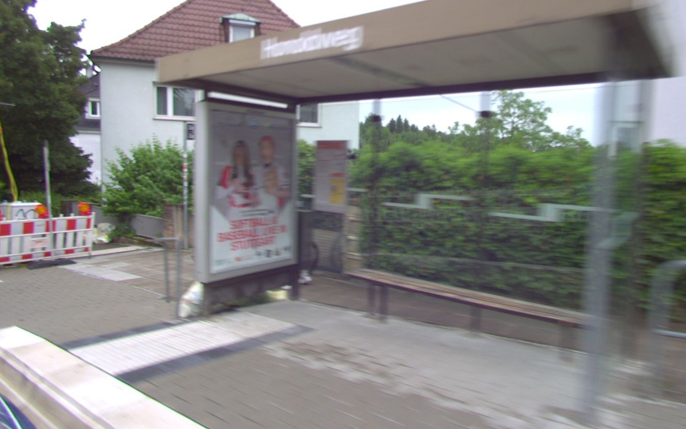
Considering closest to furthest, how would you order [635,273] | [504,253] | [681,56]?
[681,56] → [635,273] → [504,253]

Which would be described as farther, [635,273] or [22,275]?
[22,275]

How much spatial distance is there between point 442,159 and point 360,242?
2.05 meters

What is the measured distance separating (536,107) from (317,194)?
31163 mm

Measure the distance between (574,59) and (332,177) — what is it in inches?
113

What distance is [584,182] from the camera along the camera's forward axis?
5354mm

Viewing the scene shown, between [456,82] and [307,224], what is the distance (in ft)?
8.44

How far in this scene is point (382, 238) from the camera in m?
7.39

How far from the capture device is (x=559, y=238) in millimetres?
5587

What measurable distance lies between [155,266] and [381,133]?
21.9 ft

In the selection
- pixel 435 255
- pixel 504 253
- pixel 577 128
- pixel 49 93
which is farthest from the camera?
pixel 577 128

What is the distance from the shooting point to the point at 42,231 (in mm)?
10229

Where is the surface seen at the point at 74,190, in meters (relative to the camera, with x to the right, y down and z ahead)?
(-13.19, -1.19, 23.24)

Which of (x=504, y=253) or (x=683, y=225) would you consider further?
(x=504, y=253)

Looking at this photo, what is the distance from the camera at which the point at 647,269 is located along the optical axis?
5089 millimetres

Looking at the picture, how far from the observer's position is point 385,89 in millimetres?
4818

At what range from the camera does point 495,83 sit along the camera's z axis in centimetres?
400

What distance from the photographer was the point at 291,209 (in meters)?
5.70

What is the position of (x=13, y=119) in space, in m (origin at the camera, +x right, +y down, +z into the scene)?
(-9.49, -2.68, 13.62)

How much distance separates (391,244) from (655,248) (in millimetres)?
3602

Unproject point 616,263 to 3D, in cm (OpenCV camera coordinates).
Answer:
(329, 58, 527)

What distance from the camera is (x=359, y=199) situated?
10.0 metres

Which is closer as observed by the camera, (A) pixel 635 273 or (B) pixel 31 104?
(A) pixel 635 273
